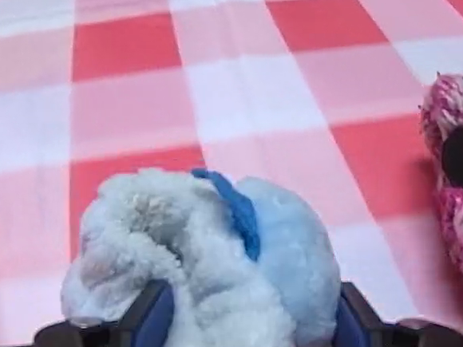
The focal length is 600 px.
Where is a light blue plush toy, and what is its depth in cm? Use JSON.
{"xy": [242, 296], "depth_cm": 12.8}
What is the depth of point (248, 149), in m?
0.235
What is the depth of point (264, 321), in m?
0.123
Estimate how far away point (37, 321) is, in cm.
17.7
